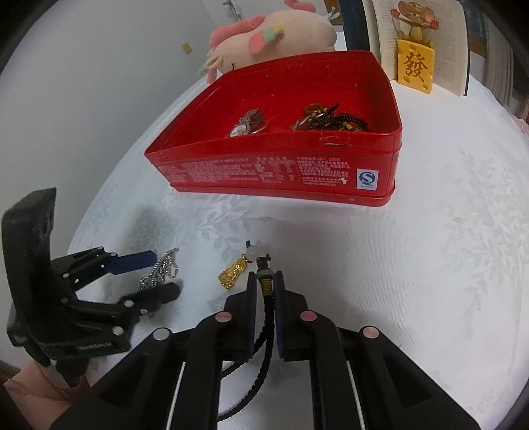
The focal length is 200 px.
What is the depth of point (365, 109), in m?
0.210
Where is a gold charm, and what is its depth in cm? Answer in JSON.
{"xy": [228, 277], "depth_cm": 15.5}
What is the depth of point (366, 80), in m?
0.214
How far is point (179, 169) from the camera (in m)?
0.194
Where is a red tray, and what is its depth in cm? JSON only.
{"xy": [280, 161], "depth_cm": 13.9}
